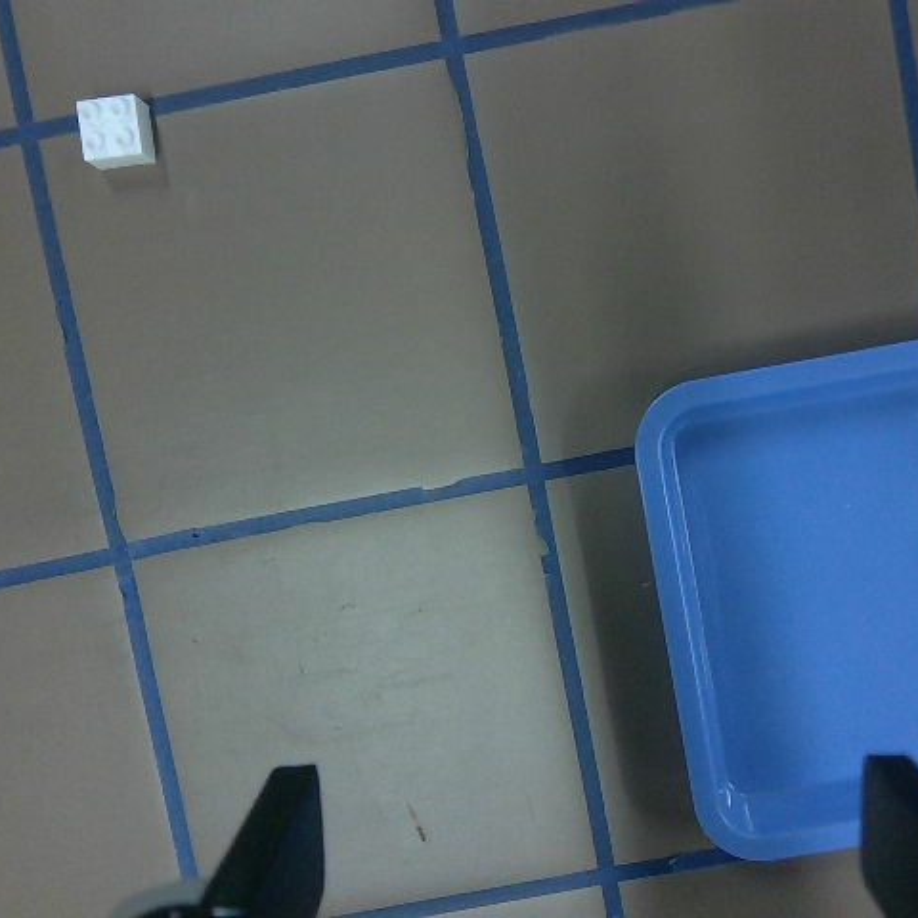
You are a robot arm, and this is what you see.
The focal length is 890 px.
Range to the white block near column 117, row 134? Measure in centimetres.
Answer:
From where the picture was taken, the white block near column 117, row 134 is about 47.2 cm away.
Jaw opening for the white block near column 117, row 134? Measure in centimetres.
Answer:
The width across the white block near column 117, row 134 works out to 3.6 cm.
